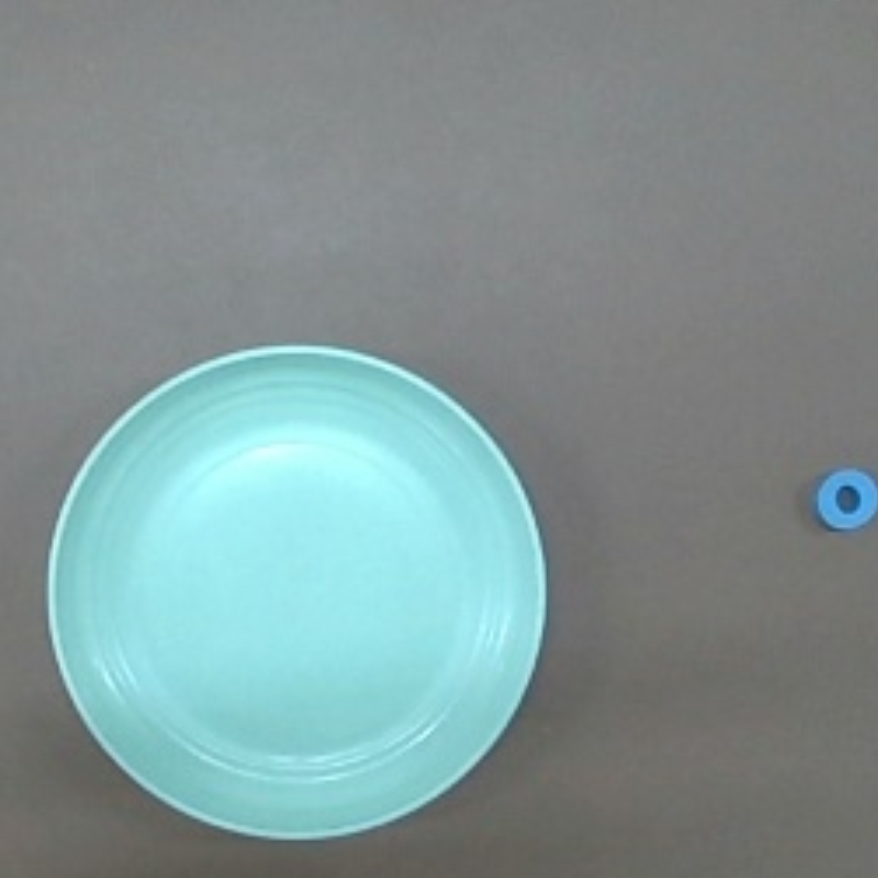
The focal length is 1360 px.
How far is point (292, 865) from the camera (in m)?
0.573
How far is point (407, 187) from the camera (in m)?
0.549
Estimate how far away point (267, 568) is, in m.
0.559
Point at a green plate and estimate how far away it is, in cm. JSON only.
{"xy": [295, 547], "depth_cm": 55.8}
